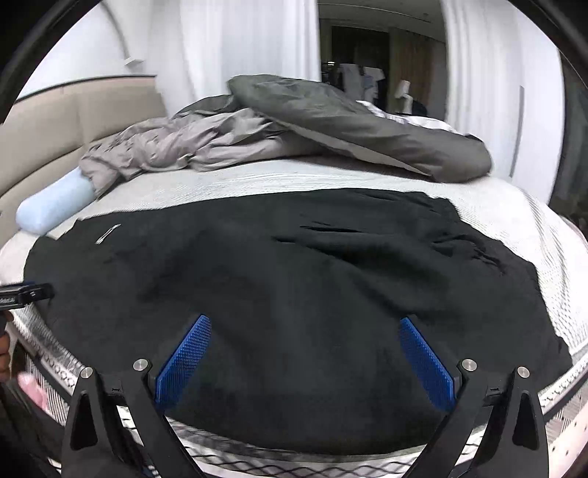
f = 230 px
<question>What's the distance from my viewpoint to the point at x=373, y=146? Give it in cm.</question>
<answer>53.1</answer>
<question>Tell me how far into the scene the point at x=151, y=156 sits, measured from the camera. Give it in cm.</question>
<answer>73.7</answer>
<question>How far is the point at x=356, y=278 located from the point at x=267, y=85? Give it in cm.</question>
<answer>89.2</answer>
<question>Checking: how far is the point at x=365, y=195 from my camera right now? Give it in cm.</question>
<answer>38.1</answer>
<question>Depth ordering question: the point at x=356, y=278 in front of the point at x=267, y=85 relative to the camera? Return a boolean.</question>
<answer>True</answer>
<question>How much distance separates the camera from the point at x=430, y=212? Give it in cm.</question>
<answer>30.1</answer>
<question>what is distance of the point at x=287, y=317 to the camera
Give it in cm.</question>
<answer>14.0</answer>
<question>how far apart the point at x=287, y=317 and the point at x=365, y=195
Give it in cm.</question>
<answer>30.3</answer>
